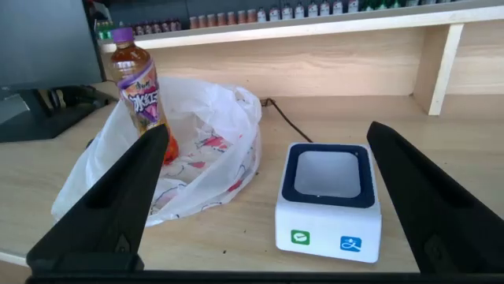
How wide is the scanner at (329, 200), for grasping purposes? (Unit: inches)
3.8 inches
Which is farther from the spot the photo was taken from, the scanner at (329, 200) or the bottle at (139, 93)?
The bottle
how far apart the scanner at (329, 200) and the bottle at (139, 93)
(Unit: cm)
31.2 centimetres
